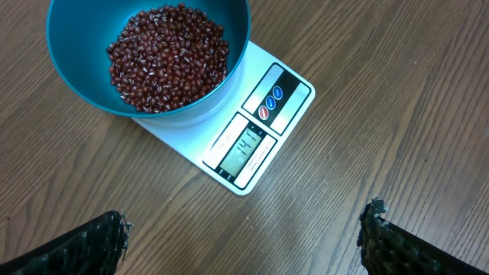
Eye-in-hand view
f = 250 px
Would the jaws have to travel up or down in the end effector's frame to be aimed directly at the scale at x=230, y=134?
Down.
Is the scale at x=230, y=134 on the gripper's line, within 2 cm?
No.
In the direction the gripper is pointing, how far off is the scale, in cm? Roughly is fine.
Approximately 17 cm.
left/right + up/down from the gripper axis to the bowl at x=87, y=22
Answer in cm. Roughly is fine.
15 cm left; 7 cm up.
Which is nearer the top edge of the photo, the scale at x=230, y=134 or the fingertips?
The scale at x=230, y=134.
